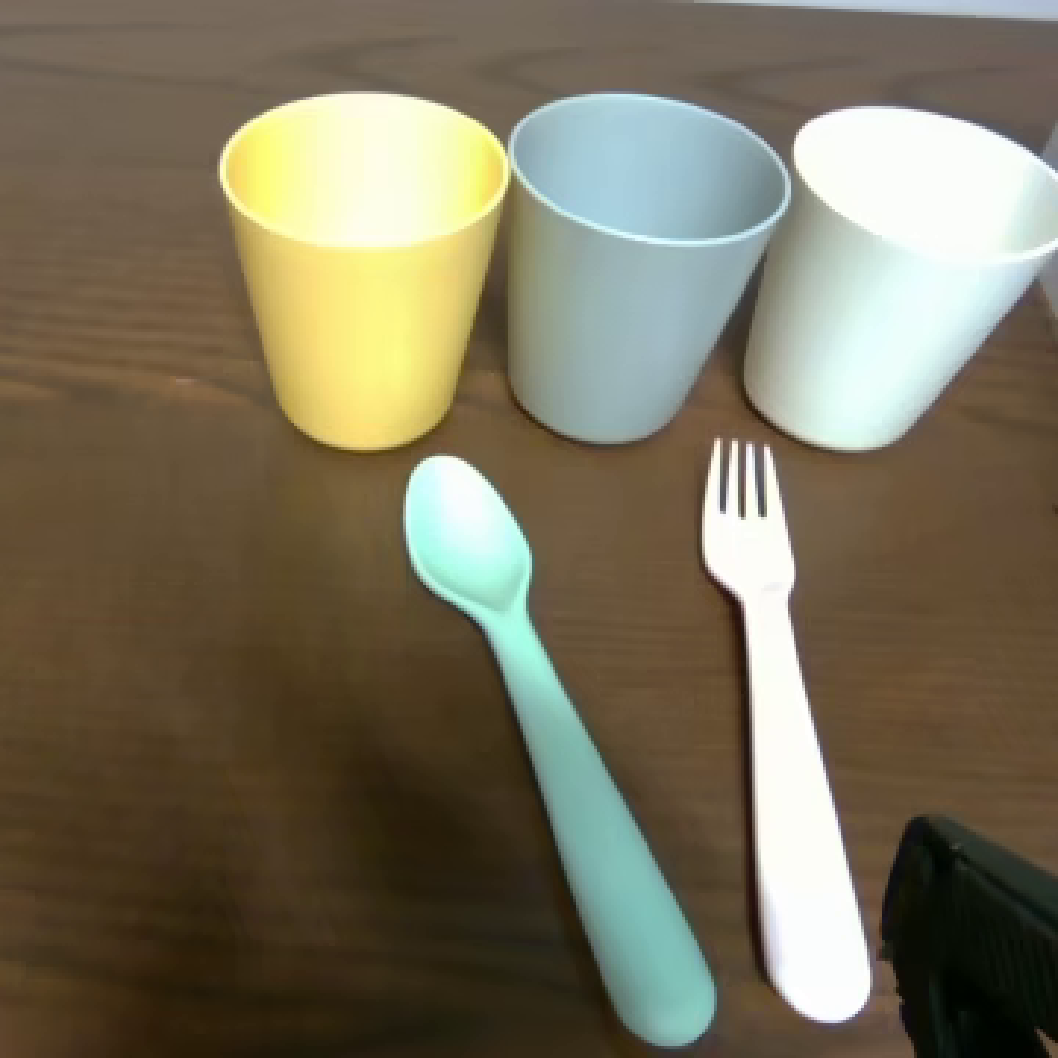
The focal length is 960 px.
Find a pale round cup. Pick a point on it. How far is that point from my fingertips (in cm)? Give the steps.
Where the fingertips would meet: pixel (407, 868), depth ≈ 9.5 cm
Pale round cup: pixel (853, 307), depth ≈ 26.2 cm
Ahead = object depth - fingertip depth = 26.2 - 9.5 = 16.7 cm
Right of the fingertips ≈ 12.2 cm
Down from the fingertips ≈ -9.5 cm
Total distance = √(ahead² + right² + down²) = √(16.7² + 12.2² + (-9.5)²) = 22.8 cm
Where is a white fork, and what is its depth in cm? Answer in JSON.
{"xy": [812, 941], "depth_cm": 20.2}
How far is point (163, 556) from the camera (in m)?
0.27
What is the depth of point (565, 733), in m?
0.23
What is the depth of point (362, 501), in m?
0.28
